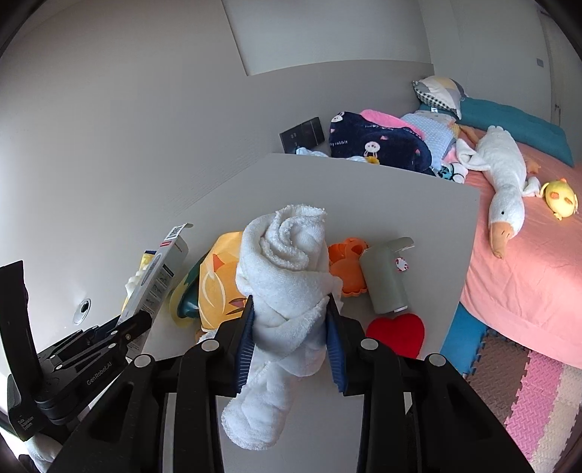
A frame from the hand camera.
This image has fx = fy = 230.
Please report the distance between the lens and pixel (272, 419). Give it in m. 0.092 m.
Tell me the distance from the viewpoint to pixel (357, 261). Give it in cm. 20.5 cm, roughly.
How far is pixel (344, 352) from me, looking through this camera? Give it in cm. Close to 7.5 cm.
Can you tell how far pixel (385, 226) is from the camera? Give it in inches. It's about 10.7 in away.
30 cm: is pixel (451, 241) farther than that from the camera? no
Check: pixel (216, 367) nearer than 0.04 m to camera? no
